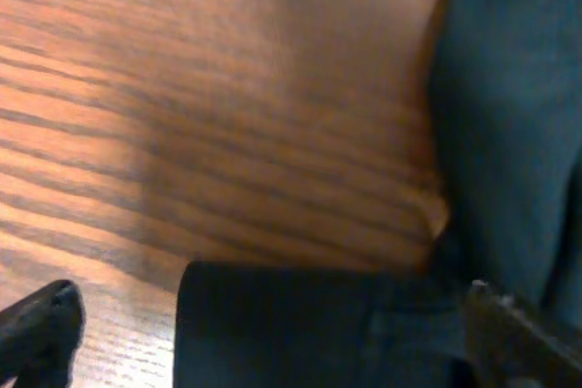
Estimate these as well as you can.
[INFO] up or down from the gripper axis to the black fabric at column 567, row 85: up
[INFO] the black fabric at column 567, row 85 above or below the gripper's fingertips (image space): above
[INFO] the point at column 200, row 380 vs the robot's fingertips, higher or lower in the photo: lower
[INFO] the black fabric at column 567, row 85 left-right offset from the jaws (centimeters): 11.1 right
